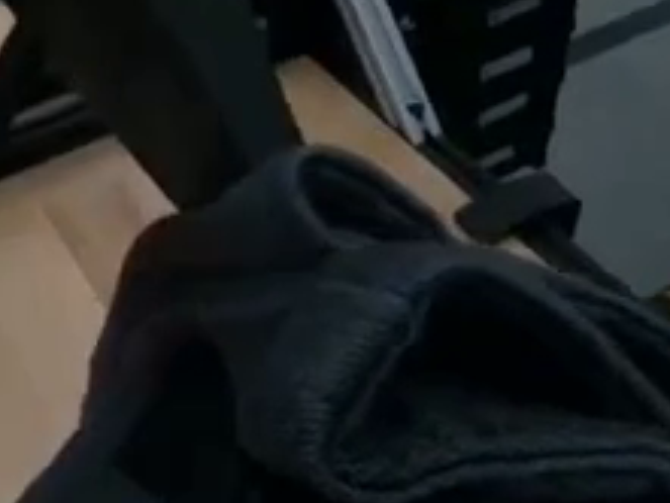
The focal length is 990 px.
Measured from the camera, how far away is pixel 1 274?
49.4 centimetres

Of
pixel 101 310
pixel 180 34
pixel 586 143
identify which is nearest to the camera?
pixel 180 34

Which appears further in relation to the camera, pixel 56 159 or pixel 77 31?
pixel 56 159

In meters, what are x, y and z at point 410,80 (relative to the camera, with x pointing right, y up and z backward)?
(0.040, 0.097, -0.564)

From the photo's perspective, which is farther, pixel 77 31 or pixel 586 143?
pixel 586 143

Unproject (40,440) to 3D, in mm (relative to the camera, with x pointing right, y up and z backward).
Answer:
(-131, -84, -424)

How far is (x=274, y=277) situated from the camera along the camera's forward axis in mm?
104

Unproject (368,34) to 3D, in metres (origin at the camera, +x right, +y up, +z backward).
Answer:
(0.016, 0.123, -0.561)

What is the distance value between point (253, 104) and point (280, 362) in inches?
1.15

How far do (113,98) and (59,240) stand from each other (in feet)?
1.358

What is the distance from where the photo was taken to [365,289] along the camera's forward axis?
0.098m

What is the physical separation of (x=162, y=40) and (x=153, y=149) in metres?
0.015

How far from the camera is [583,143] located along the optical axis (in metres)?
1.774

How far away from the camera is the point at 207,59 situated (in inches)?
4.07

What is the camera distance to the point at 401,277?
100 mm

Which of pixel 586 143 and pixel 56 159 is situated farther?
pixel 586 143

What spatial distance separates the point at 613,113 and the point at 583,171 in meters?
0.165

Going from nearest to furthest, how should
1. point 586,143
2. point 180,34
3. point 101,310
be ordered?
point 180,34
point 101,310
point 586,143

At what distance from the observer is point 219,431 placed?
3.21 inches

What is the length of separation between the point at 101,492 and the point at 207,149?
47 mm

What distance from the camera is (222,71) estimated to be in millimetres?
104

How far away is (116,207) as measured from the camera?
0.527 m

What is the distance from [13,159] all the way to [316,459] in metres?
0.505
